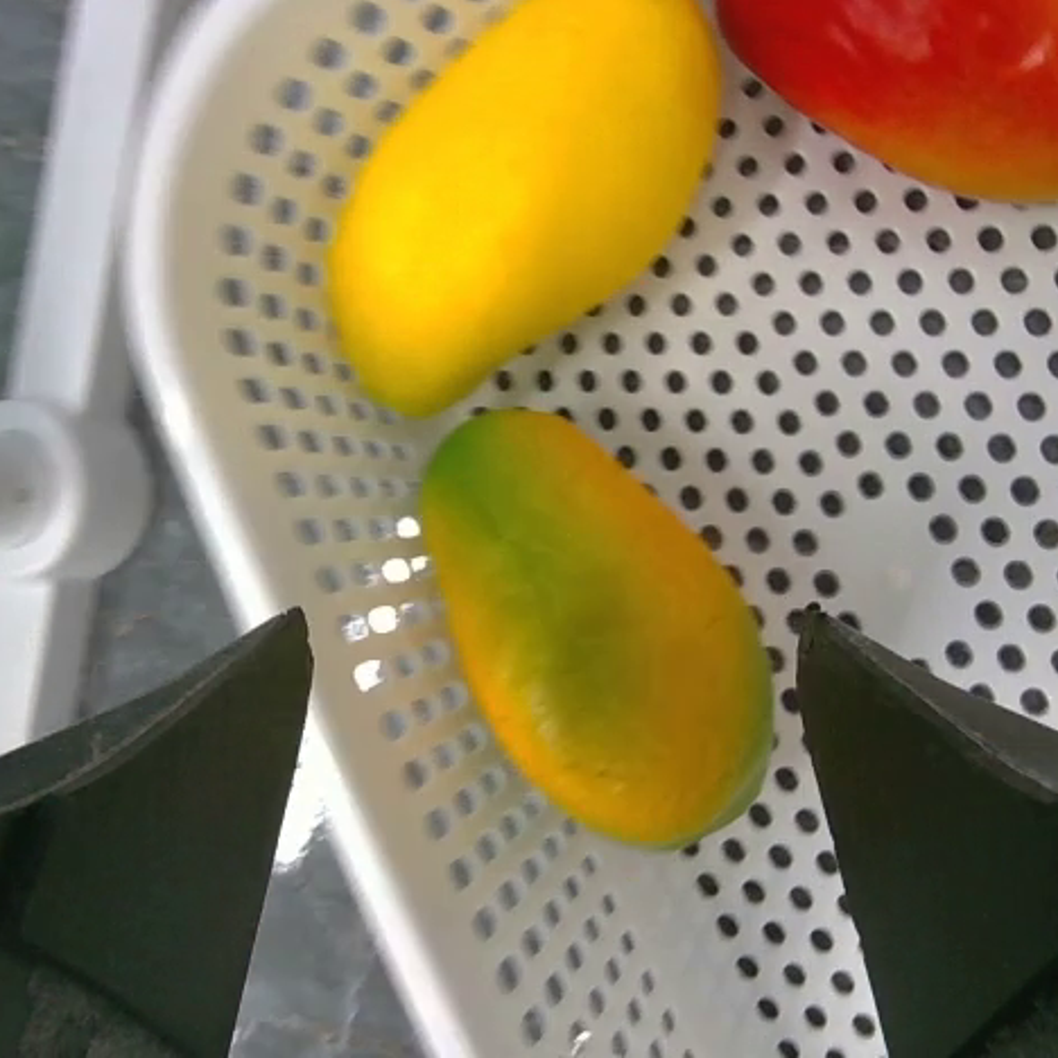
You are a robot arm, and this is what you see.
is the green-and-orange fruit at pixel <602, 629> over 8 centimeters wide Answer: No
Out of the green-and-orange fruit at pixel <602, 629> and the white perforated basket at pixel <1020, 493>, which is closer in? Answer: green-and-orange fruit
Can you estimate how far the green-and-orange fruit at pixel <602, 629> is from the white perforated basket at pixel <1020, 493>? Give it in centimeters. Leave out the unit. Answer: 11.8
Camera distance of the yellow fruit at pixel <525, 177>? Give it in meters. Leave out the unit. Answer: 0.195
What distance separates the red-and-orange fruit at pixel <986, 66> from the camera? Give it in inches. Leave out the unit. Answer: 6.9
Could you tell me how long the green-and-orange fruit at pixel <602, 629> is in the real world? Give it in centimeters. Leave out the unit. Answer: 10.9
